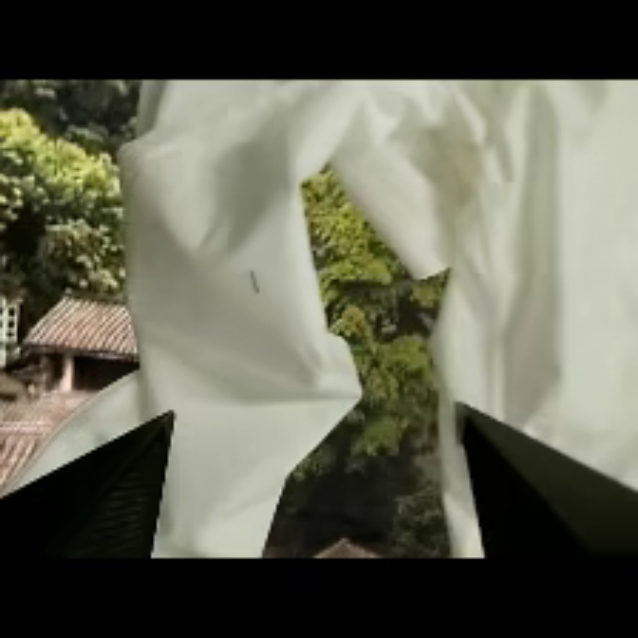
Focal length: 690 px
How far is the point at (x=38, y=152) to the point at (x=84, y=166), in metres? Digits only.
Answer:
0.017
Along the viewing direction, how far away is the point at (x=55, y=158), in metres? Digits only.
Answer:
0.264
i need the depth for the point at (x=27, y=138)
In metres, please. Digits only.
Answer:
0.258
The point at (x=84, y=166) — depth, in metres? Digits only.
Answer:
0.267
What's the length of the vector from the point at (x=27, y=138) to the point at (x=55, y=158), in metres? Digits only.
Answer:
0.012
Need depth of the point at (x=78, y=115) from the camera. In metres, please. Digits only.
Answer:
0.265
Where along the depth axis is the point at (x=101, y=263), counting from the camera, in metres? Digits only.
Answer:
0.271
